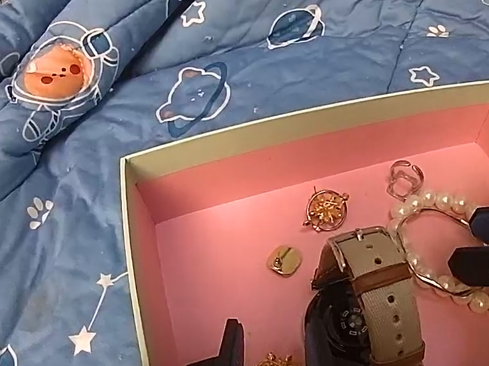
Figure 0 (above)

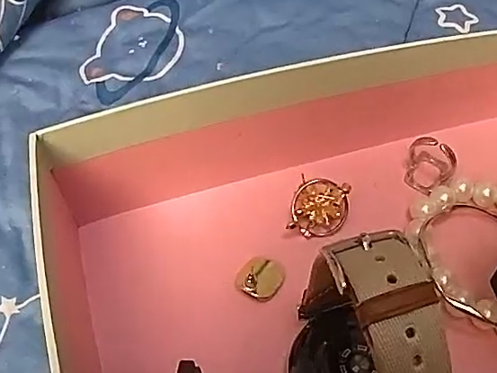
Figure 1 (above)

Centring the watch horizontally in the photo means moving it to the left.
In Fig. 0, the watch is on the right.
